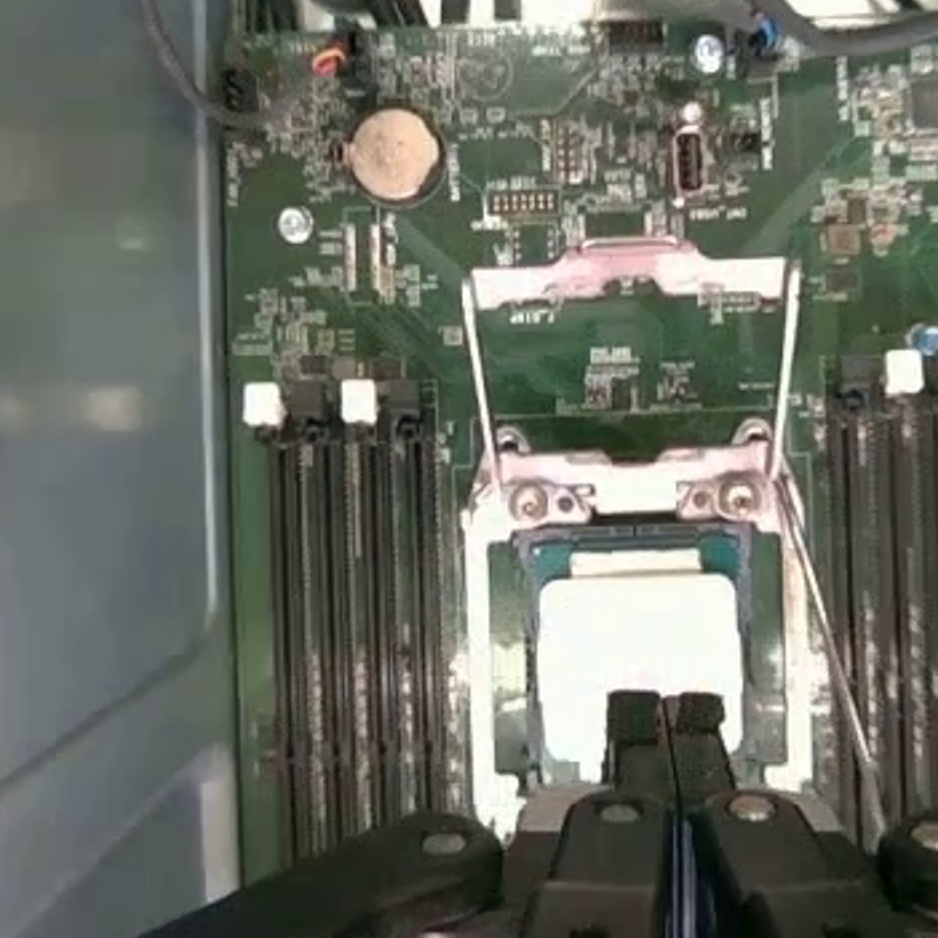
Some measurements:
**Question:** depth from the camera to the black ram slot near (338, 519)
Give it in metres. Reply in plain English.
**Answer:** 0.23 metres, roughly.

